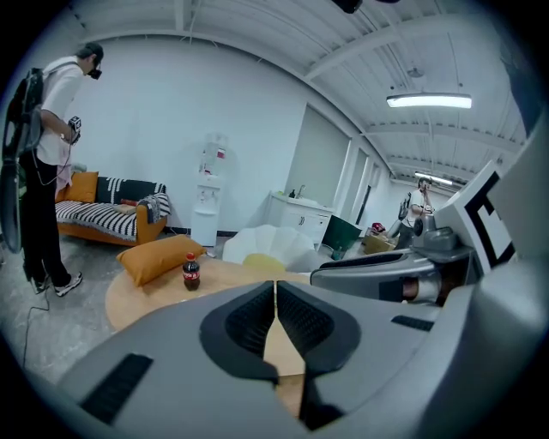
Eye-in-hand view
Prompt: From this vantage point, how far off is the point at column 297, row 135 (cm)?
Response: Estimated at 180.0 cm.

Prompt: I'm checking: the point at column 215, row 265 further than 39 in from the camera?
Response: No.

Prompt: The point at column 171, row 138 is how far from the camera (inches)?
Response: Estimated at 43.7 in.

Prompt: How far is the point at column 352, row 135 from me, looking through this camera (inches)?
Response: It's 93.7 in away.

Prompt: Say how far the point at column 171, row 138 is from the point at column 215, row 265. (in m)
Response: approx 1.551 m

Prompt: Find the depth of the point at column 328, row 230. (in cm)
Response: Maybe 231.9 cm.

